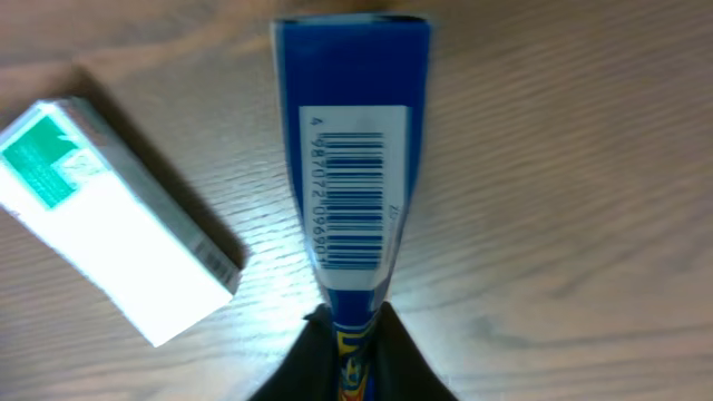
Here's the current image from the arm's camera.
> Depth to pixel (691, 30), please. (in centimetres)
17.3
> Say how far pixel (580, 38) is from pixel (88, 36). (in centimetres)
23.1
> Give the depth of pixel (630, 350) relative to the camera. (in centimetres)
24.2
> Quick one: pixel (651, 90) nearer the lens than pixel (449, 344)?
Yep.
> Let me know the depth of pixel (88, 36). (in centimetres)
16.3
